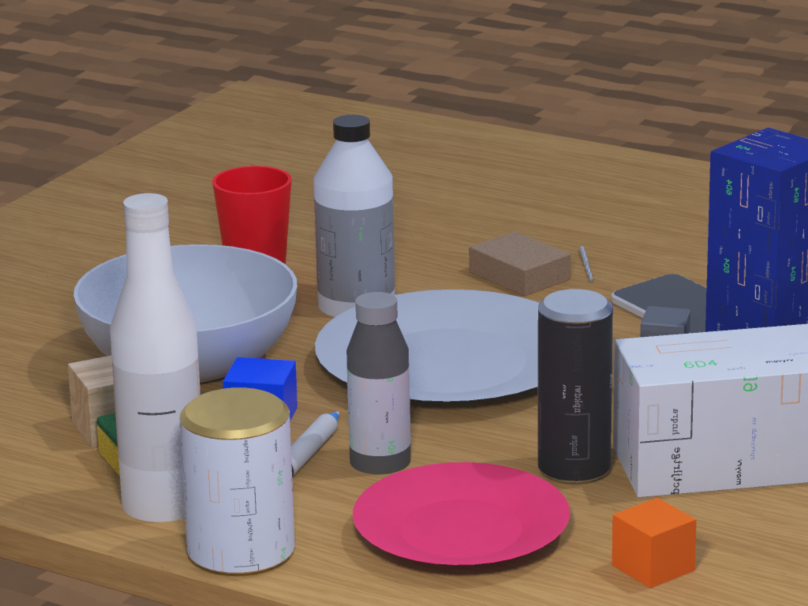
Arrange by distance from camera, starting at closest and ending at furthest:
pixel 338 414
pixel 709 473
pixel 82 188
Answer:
pixel 709 473
pixel 338 414
pixel 82 188

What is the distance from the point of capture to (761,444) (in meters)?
1.917

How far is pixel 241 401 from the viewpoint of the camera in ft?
5.981

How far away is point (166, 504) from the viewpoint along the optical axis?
1894 mm

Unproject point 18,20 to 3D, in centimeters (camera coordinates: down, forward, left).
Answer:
(-59.7, 568.2, 81.3)

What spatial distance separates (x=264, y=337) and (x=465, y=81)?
3.228 m

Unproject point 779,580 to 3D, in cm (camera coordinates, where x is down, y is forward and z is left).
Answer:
(18.6, 180.7, -25.2)

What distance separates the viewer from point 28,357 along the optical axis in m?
2.158

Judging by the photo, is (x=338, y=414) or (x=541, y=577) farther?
(x=338, y=414)

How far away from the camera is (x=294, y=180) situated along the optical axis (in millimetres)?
2511

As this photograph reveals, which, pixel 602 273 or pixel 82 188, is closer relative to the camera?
pixel 602 273

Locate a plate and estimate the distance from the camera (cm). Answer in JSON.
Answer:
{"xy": [454, 343], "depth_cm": 215.8}

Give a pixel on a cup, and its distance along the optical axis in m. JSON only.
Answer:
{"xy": [254, 208], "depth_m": 2.218}

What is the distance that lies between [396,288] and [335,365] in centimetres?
19.4

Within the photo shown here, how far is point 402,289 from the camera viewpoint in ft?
7.447

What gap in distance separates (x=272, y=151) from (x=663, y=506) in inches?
34.02

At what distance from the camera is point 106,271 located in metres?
2.165

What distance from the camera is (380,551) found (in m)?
1.854

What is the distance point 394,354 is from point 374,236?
0.280 meters
